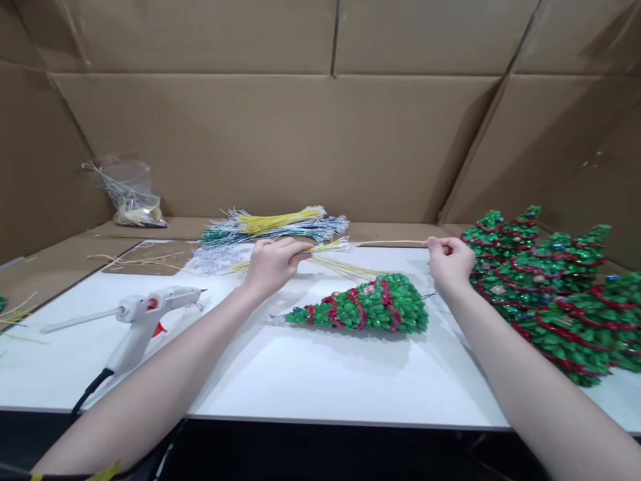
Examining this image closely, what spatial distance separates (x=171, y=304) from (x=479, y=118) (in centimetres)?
75.6

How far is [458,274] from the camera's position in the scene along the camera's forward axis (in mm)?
348

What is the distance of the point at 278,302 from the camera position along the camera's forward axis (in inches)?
15.16

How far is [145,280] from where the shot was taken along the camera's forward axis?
419mm

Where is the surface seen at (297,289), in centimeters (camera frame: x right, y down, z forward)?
(-4.0, 11.3, 42.2)

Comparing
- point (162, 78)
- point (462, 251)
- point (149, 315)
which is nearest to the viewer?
point (149, 315)

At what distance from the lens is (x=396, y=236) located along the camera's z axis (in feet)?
2.122

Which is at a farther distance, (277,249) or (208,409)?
(277,249)

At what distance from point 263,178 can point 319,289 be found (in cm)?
41.7

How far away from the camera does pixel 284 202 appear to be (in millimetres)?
680

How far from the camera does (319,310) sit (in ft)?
1.059

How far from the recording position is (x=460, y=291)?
1.077 feet

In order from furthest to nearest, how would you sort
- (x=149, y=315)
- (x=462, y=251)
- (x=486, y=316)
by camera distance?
(x=462, y=251) > (x=486, y=316) > (x=149, y=315)

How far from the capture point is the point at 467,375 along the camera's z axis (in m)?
0.296

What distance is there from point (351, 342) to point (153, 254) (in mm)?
443

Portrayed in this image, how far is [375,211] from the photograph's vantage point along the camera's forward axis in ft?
2.340

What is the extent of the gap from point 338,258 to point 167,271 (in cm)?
34.0

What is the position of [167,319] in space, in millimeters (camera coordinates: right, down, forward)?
(-220, 150, 333)

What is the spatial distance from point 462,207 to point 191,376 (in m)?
0.771

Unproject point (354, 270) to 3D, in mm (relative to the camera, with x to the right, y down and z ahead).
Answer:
(64, 78, 485)

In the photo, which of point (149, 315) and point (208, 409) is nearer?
point (208, 409)

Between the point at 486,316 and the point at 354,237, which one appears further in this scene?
the point at 354,237

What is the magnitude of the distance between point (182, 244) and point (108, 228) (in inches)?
10.18
